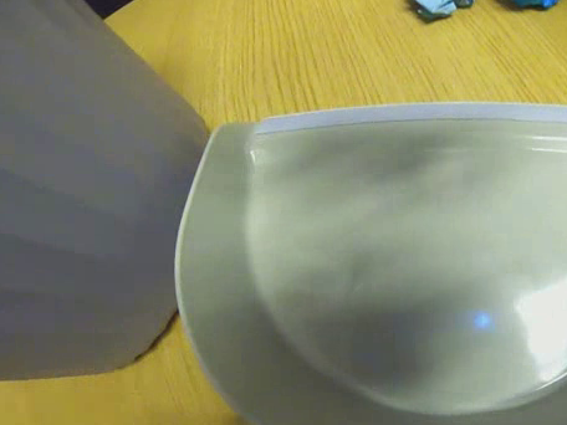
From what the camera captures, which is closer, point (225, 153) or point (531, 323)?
point (531, 323)

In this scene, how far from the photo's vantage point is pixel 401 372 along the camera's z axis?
4.65 inches

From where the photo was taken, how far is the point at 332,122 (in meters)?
0.153

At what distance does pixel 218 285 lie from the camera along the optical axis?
0.142m

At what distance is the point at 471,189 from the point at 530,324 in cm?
5.8

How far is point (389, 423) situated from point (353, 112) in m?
0.127

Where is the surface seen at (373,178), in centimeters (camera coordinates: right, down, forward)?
(3.2, -1.4, 14.4)

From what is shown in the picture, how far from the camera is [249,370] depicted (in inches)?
4.85

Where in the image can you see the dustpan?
[453, 271]

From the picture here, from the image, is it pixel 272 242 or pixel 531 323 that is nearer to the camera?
pixel 531 323

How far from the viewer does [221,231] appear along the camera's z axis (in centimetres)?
15.2

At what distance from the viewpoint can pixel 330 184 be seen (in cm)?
15.0

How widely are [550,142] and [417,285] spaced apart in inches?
3.11

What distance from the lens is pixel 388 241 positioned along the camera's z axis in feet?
0.444

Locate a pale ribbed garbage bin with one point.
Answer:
[18, 196]

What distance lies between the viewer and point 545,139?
12.2cm

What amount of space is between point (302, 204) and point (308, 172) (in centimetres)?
1.4

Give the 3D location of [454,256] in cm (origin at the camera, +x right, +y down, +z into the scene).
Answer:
(5.7, 1.6, 12.4)

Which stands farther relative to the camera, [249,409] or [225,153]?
[225,153]
